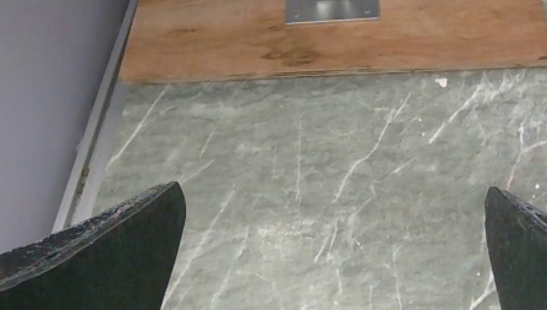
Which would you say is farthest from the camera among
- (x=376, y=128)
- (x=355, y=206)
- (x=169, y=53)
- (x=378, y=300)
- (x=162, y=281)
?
(x=169, y=53)

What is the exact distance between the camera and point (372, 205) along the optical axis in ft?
1.51

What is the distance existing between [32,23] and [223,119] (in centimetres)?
20.0

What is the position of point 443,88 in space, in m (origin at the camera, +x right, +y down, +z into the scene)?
(0.166, -0.064, 0.497)

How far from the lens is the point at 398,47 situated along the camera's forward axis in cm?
51.9

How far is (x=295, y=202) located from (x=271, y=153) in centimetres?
5.7

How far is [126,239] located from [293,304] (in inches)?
13.29

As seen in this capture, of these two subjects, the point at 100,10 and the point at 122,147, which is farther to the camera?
the point at 100,10

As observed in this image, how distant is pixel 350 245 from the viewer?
0.45 meters

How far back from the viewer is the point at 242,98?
0.54 meters

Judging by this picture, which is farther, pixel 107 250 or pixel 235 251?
pixel 235 251

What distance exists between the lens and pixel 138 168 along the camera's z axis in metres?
0.53

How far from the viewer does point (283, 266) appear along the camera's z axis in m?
0.45

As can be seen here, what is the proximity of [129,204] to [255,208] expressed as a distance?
0.35 m

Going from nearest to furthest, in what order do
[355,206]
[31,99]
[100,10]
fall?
[355,206] < [31,99] < [100,10]

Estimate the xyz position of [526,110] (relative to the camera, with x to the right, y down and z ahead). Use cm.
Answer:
(23.8, -4.1, 46.8)

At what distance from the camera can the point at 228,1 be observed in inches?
23.27

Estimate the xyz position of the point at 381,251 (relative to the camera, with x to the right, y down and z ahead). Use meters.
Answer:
(0.091, 0.081, 0.440)

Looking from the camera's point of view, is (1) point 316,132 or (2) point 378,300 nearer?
(2) point 378,300

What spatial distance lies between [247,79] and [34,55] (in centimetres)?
20.1

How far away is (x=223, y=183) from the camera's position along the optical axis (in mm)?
503

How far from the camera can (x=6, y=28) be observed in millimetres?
504
